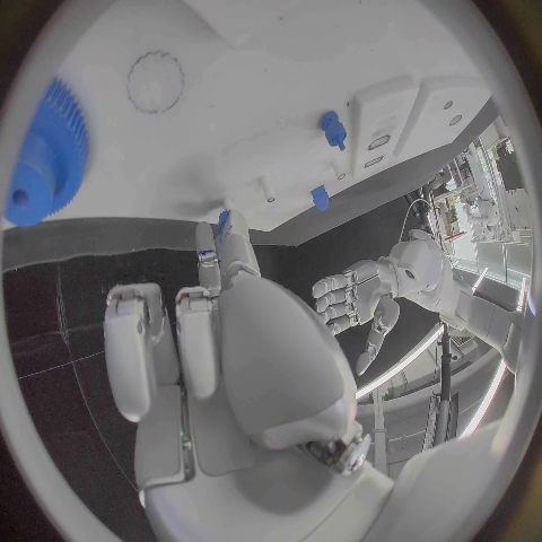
**How far from the camera would you say point (303, 130) is?
(A) 177 millimetres
(B) 89 millimetres**
(B) 89 millimetres

**Is point (155, 164) more remote from the camera than point (150, 225)?
(A) Yes
(B) No**
(B) No

**Figure out whether point (190, 213) or point (160, 155) is nearer the camera.
(A) point (190, 213)
(B) point (160, 155)**
(B) point (160, 155)

**What depth would a depth sensor at the camera report for point (136, 202)?
(A) 161 millimetres
(B) 41 millimetres
(C) 81 millimetres**
(C) 81 millimetres

**From this vantage point, how far off is point (323, 192)?
(A) 526 millimetres
(B) 314 millimetres
(C) 188 millimetres**
(C) 188 millimetres

